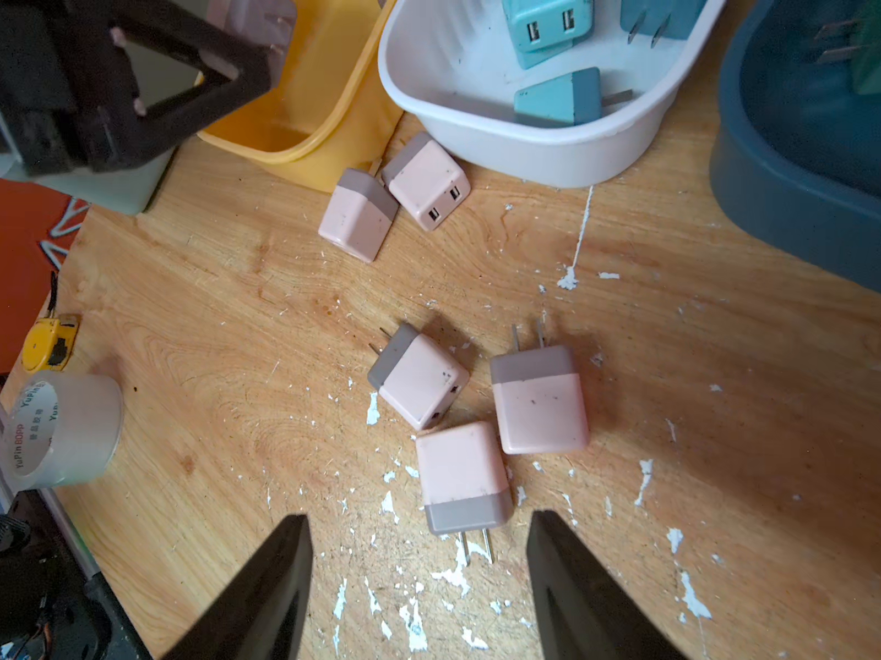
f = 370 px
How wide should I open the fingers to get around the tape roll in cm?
10.5
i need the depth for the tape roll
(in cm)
31.3
